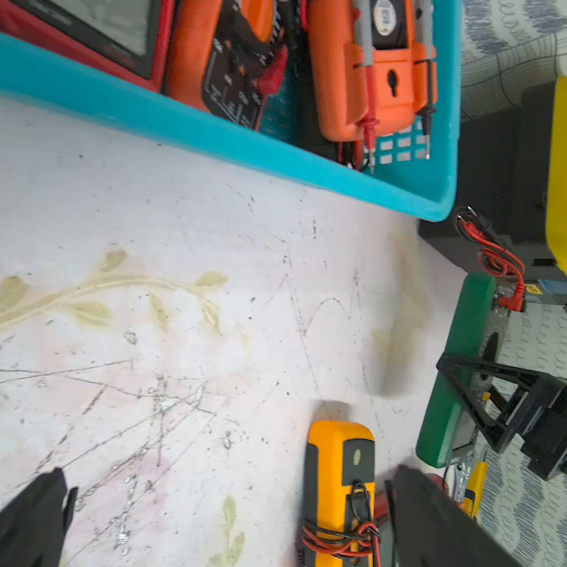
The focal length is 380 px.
Can you tell me the distance from the gripper's fingers to the orange multimeter near x=227, y=33?
a: 5.7 inches b: 8.3 inches

b

Going 3.3 inches along the direction the fingers point: short of the red-cased multimeter near x=84, y=1 still?
a: Yes b: No

a

Before grasping the red-cased multimeter near x=84, y=1, does the gripper need to go left?
a: Yes b: No

a

camera view, up or down, to get the fingers pointed at the red-cased multimeter near x=84, y=1
a: up b: down

a

